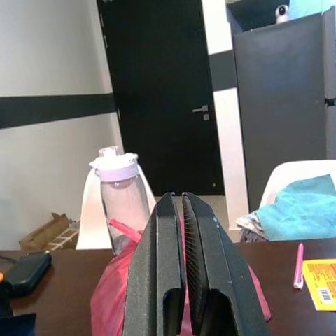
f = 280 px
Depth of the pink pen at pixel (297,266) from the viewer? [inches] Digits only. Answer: 18.1
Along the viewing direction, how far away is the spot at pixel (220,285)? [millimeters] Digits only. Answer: 68
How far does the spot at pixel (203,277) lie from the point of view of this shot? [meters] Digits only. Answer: 0.070
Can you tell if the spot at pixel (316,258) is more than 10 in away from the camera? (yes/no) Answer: yes
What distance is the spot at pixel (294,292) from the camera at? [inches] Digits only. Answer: 16.2
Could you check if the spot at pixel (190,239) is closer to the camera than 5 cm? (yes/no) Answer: no
